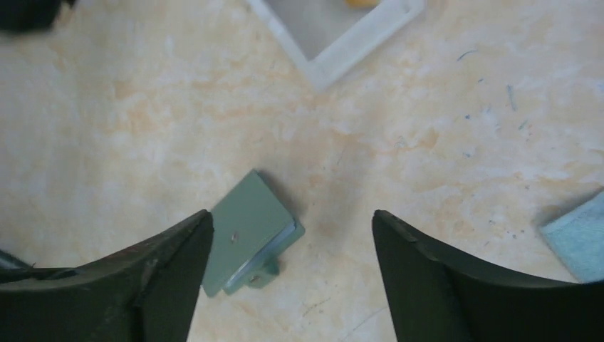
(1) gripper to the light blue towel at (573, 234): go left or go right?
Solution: Easy: right.
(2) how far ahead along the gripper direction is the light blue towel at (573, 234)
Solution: Looks like 1.2 in.
